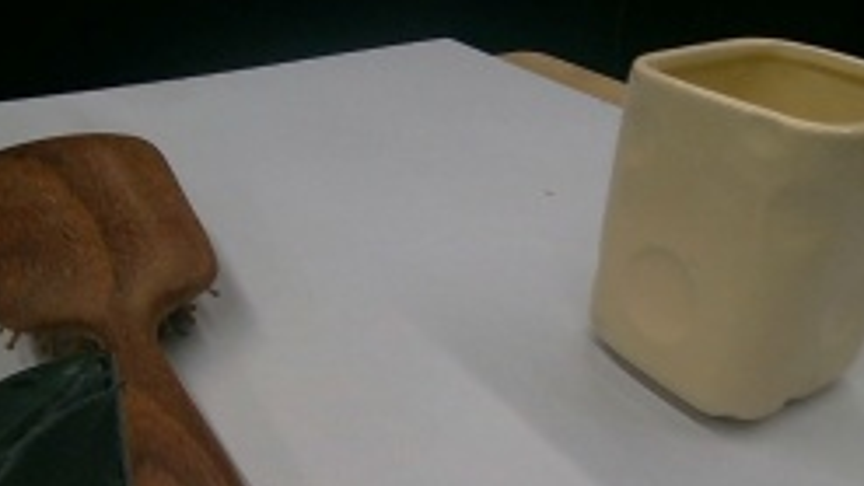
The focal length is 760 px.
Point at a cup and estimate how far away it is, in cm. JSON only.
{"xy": [767, 222], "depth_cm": 21.8}
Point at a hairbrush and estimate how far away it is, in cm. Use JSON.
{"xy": [103, 256], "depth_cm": 27.1}
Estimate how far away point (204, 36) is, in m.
0.877
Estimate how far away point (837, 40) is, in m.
1.453
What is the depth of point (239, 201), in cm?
40.5
